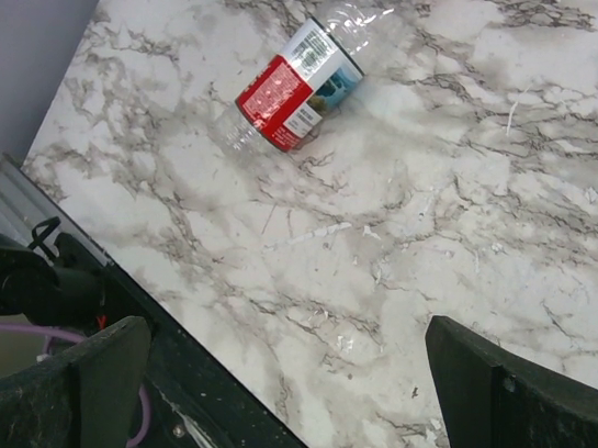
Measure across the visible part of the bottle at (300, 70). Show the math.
Real size: about 6.0 cm
Edges: (281, 50), (335, 107)
Apparent size = sqrt((335 - 281)^2 + (107 - 50)^2) = 79 px
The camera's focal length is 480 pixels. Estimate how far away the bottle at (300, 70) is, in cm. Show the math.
Distance = focal length * real size / apparent size = 480 * 6.0 / 79 = 36.5 cm
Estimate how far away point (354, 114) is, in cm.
40.7
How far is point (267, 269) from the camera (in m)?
0.43
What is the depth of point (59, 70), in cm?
65.2
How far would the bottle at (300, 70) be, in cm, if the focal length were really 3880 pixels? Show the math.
Distance = focal length * real size / apparent size = 3880 * 6.0 / 79 = 294.7 cm
